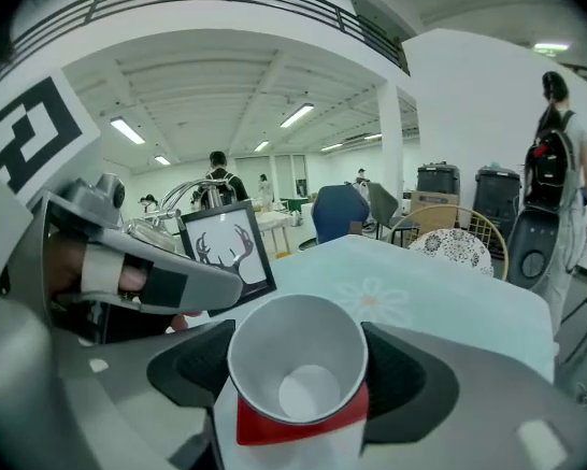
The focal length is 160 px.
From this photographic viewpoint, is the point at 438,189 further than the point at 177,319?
Yes

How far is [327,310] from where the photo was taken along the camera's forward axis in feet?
0.29

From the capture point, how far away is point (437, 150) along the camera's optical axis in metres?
1.88

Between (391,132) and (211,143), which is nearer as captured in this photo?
(391,132)

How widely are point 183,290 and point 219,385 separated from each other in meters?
0.06

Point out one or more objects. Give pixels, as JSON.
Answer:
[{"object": "cup", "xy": [297, 375]}]

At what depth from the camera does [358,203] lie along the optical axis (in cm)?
110.3

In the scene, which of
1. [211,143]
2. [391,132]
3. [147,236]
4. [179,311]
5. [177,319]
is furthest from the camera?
[211,143]

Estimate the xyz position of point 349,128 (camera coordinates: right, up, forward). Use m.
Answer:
(1.597, 3.094, 4.124)

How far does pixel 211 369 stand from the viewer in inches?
2.30

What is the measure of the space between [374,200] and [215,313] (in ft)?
5.05

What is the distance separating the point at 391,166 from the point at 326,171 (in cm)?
322.7

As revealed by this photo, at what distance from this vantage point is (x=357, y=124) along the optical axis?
150.77 inches

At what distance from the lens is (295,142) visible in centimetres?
481.4

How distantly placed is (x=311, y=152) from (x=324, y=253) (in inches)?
204.51

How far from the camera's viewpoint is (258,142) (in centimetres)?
476.2

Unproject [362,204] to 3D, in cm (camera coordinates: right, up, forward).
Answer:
(49.4, 22.0, 110.4)

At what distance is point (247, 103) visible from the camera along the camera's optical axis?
2.58 meters
